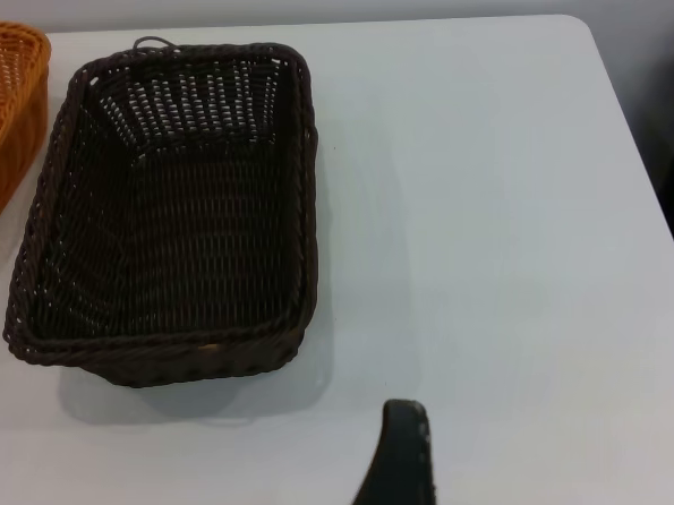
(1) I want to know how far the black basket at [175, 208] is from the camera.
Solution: Roughly 618 mm from the viewpoint.
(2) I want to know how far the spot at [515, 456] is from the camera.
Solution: Roughly 480 mm from the viewpoint.
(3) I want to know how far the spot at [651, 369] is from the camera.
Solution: Roughly 517 mm from the viewpoint.
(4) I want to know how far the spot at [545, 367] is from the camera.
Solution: Roughly 519 mm from the viewpoint.
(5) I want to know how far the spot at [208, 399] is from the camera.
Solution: Roughly 513 mm from the viewpoint.
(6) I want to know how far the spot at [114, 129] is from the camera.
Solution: Roughly 641 mm from the viewpoint.
